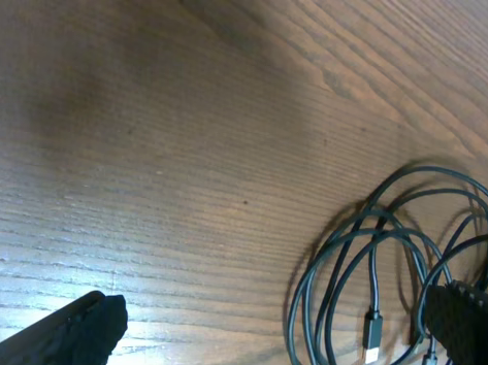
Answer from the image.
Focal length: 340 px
[request] In the camera on the hand, the plug seen at (371, 335) is how much up or down from the gripper center line, in metres?
[reply] 0.160 down
[request] Range to the plug seen at (371, 335), in metres?
[reply] 0.276
[request] Tell me the sideways offset of the plug seen at (371, 335) relative to the end effector. Give it in metres.
[reply] 0.083 to the right
